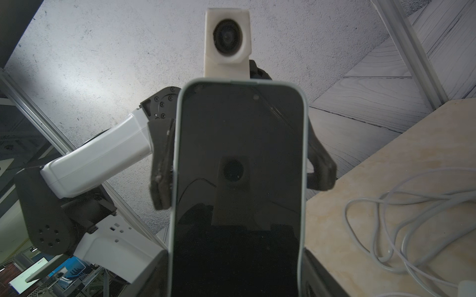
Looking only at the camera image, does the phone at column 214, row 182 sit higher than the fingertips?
Yes
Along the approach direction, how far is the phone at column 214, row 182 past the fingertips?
0.4 in
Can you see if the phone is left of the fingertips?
Yes
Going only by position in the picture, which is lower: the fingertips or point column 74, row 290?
Point column 74, row 290
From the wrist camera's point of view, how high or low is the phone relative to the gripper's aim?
1.4 in up
